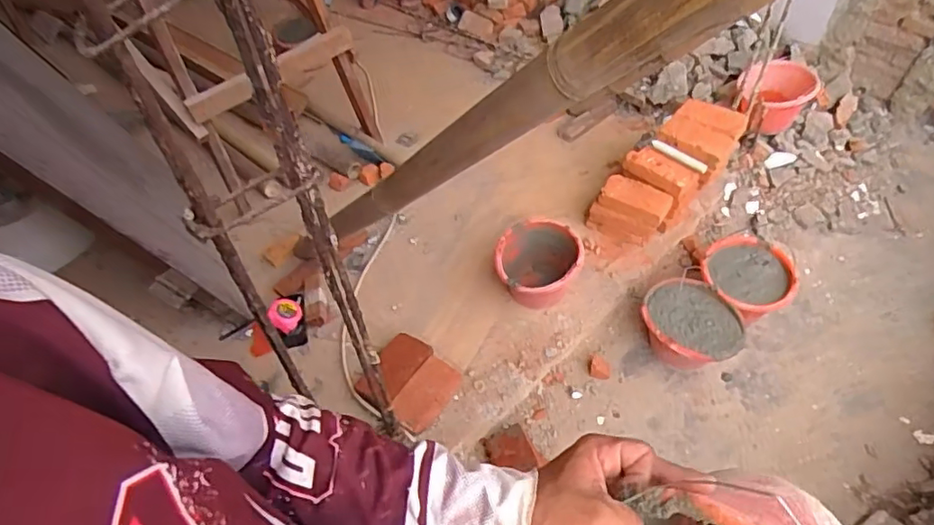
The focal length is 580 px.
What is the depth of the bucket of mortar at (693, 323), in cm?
155.1
